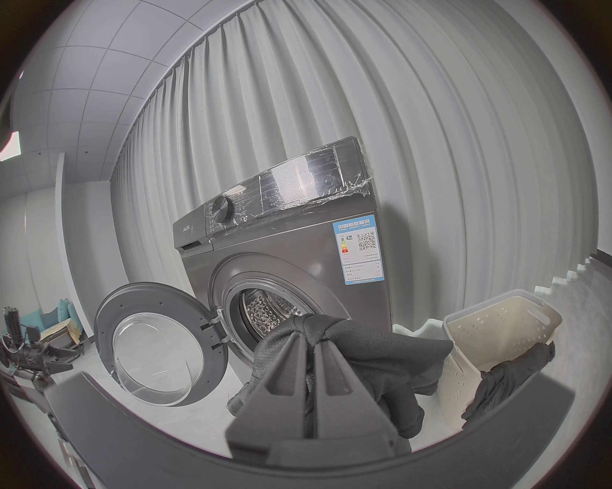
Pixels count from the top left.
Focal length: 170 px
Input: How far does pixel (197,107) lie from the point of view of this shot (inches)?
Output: roughly 36.3 in
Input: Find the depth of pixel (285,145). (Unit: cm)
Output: roughly 85.2 cm
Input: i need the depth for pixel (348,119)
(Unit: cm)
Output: roughly 68.1 cm
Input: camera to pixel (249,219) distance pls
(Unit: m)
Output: roughly 0.315 m
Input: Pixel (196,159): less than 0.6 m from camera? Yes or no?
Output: no
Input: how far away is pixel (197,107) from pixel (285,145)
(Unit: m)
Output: roughly 0.916 m
